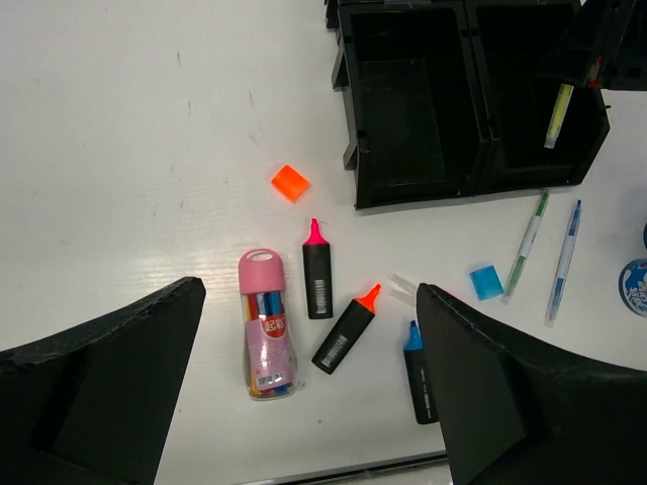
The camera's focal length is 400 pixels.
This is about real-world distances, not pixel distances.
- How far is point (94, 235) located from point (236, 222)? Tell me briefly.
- 13.7 cm or so.
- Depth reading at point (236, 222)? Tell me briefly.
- Somewhere near 39.9 cm.
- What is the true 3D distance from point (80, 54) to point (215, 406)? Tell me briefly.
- Approximately 38.3 cm.
